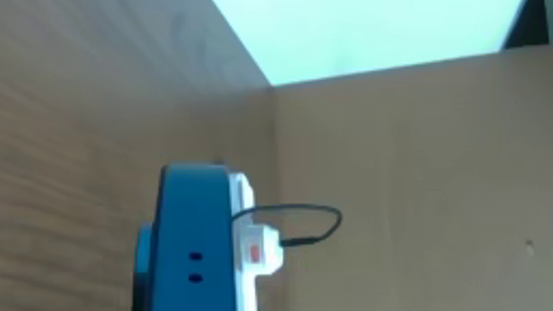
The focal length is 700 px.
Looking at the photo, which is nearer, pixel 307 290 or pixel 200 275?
pixel 200 275

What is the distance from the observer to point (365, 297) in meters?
1.109

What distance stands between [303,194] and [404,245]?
0.577 feet

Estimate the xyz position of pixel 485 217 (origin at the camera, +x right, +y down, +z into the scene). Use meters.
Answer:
(0.306, 0.094, 1.087)

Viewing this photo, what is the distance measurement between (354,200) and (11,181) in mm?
849

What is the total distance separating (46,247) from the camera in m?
0.352

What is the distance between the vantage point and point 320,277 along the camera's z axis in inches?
44.38

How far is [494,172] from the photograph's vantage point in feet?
3.585

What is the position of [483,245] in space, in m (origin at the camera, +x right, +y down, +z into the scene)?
(0.302, 0.135, 1.082)

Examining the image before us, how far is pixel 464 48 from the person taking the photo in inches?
43.36

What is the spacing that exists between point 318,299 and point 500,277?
0.886 feet

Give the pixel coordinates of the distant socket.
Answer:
[251,247]

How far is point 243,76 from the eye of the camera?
94.8cm

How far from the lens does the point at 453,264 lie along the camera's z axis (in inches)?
42.81

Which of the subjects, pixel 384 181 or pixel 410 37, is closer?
pixel 410 37

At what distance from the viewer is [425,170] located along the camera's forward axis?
1.116m

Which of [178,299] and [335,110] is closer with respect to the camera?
[178,299]

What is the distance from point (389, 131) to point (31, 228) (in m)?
0.856
